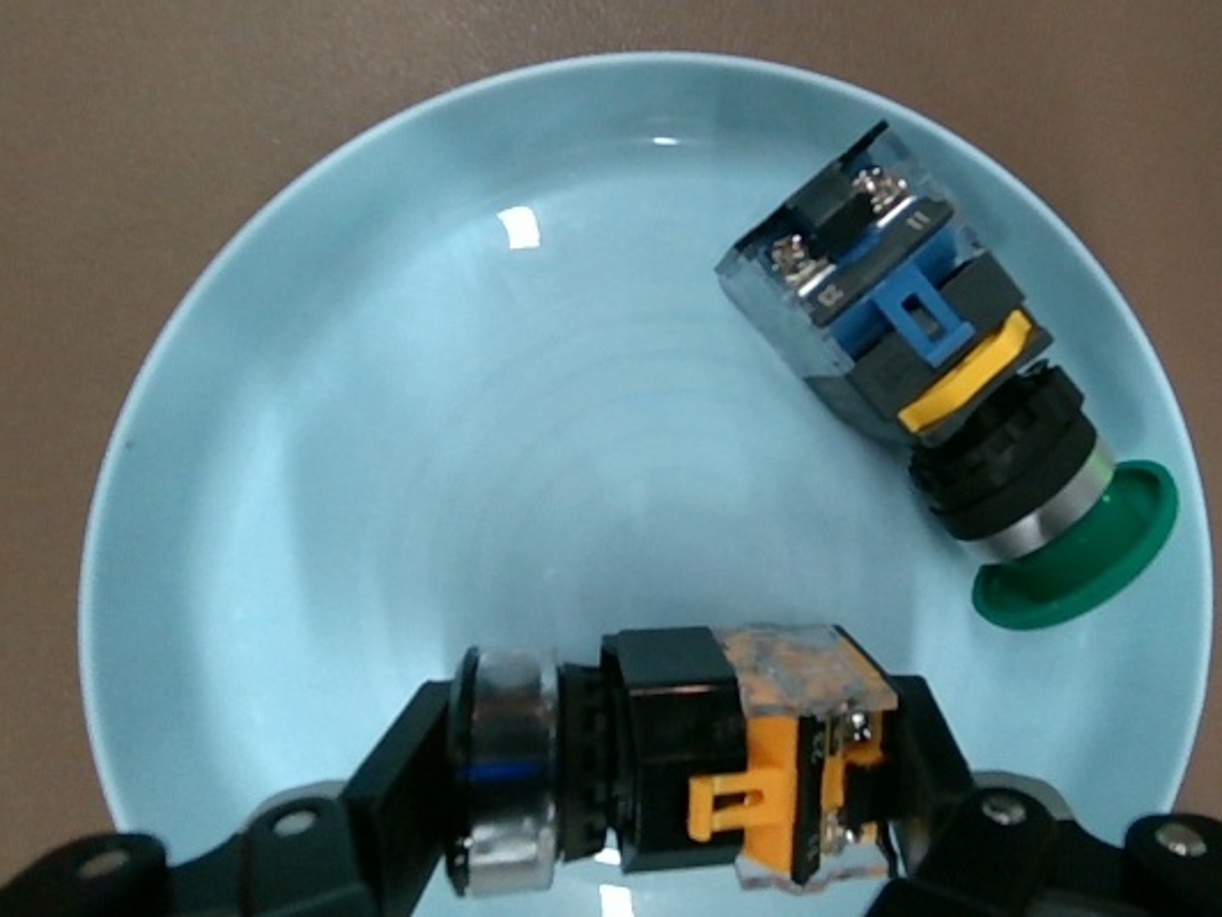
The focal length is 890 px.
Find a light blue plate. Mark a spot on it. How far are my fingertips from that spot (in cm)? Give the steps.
Where the fingertips would meet: at (676, 712), depth ~ 16.4 cm
Light blue plate: at (462, 405), depth ~ 15.9 cm
Ahead = object depth - fingertip depth = 15.9 - 16.4 = -0.5 cm
Right of the fingertips ~ -3.8 cm
Down from the fingertips ~ -5.7 cm
Straight-line distance = sqrt(ahead**2 + right**2 + down**2) = sqrt((-0.5)**2 + (-3.8)**2 + (-5.7)**2) = 6.9 cm
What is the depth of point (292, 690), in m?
0.158
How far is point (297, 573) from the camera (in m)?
0.157
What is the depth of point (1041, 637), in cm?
16.8
